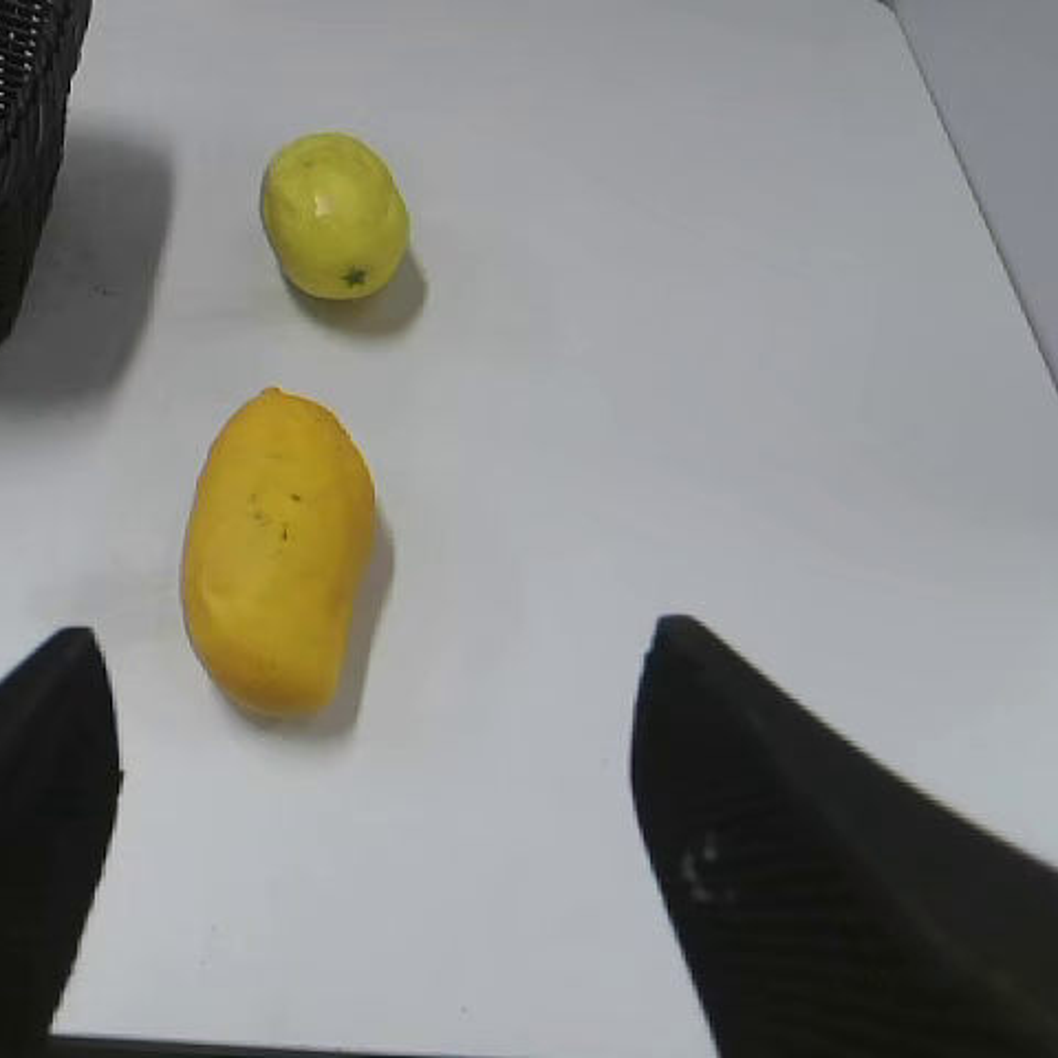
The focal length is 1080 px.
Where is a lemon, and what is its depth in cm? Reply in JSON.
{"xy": [331, 214], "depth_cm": 40.2}
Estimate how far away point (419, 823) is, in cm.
31.7
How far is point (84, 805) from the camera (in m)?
0.109
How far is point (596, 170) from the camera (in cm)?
49.3
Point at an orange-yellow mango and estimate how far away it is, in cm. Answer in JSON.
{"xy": [276, 547], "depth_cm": 31.5}
